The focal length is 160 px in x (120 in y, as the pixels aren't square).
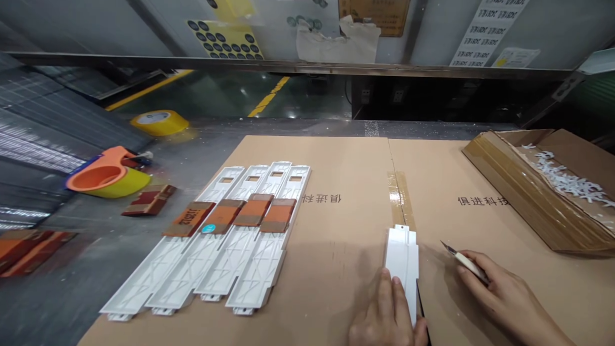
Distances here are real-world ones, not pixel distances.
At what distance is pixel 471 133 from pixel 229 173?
75.1 centimetres

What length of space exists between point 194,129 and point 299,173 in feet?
1.488

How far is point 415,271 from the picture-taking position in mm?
215

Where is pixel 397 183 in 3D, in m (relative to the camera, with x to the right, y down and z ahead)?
(0.210, 0.034, 0.334)

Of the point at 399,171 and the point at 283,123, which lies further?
the point at 283,123

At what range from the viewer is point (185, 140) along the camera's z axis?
0.638m

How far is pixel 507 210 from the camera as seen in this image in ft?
0.746

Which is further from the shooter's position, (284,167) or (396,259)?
(284,167)

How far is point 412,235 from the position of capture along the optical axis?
0.798ft

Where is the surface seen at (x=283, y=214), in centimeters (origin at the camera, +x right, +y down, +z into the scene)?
(-4.0, 10.5, 33.5)

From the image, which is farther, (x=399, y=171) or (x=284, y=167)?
(x=284, y=167)

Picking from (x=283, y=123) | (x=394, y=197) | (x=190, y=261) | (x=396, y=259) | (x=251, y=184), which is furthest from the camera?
(x=283, y=123)

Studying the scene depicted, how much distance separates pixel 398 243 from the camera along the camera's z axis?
0.245 meters

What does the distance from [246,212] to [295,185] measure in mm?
113

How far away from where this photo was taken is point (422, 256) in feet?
0.768

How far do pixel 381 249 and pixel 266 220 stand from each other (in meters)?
0.223

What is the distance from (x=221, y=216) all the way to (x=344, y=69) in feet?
1.792

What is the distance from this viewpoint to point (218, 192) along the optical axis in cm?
44.2

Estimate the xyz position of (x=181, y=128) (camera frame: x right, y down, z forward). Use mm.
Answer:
(-386, -194, 681)

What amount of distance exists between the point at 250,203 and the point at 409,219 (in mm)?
326

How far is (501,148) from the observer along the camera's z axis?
0.792 feet

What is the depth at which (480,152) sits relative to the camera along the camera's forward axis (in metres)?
0.288

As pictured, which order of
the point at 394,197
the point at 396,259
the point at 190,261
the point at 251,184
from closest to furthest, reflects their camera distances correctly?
1. the point at 396,259
2. the point at 394,197
3. the point at 190,261
4. the point at 251,184
